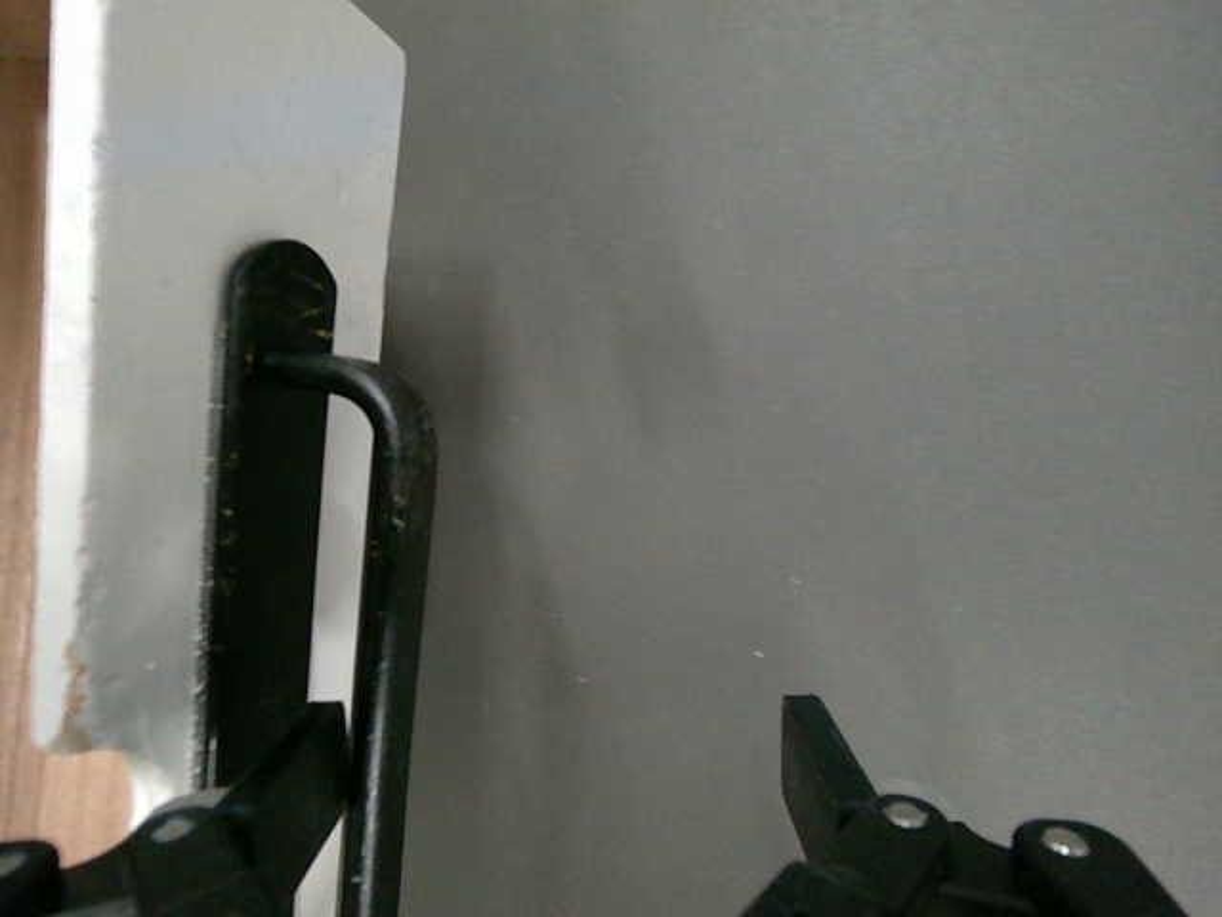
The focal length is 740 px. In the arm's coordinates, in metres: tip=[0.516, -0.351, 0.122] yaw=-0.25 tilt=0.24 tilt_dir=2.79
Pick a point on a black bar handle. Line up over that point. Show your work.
Black bar handle: at (390, 612)
Going straight down, the gripper lands at: (670, 602)
Offset right in the image ~ -0.021 m
Offset up in the image ~ 0.039 m
Image right, in the arm's axes = (cos(yaw), sin(yaw)) = (cos(-0.25), sin(-0.25)) = (0.969, -0.247)
Image up, in the arm's axes = (-sin(yaw), cos(yaw)) = (0.247, 0.969)
Move = offset right * image right + offset up * image up = -0.021 * (0.969, -0.247) + 0.039 * (0.247, 0.969) = (-0.011, 0.043) m
Goal = tip + move = (0.516, -0.351) + (-0.011, 0.043) = (0.505, -0.308) m
Distance to move = sqrt((-0.011)**2 + 0.043**2) = 0.044 m
Lined up to begin with (within 0.02 m)? 0.044 >= 0.02, so no
